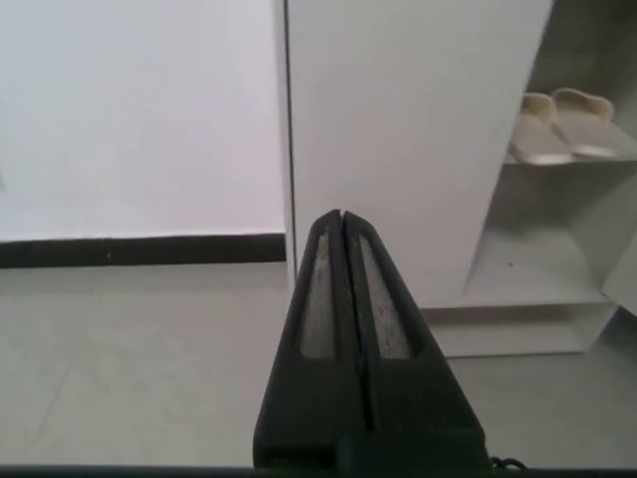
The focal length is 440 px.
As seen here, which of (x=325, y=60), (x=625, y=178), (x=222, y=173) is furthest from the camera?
(x=222, y=173)

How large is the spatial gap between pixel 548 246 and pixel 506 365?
0.697 ft

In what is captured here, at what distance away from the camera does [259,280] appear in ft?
2.802

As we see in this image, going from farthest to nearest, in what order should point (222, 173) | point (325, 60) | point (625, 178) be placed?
point (222, 173), point (625, 178), point (325, 60)

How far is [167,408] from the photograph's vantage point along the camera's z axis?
2.144 ft

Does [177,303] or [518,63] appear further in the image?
[177,303]

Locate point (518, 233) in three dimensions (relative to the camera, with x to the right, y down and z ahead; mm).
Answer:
(343, -10, 758)

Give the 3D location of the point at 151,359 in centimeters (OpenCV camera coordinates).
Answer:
(-28.2, 20.3, 71.7)

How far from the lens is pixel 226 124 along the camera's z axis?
0.729m

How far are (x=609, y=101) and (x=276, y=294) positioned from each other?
0.621 m

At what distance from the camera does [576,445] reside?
0.632 metres

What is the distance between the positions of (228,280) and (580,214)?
63.4cm

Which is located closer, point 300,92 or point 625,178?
point 300,92

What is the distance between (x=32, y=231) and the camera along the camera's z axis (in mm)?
821

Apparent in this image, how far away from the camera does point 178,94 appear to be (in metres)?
0.696

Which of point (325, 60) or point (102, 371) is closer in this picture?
point (325, 60)

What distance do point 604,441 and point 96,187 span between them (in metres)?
0.925

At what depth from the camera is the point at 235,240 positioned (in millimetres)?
868

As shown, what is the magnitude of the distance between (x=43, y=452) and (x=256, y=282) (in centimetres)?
43.1

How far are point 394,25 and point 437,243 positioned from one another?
27.7cm

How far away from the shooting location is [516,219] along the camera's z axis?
0.780 meters

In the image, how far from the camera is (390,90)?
17.52 inches

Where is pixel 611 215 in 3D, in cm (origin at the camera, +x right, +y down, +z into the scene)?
(43.0, -3.4, 65.0)
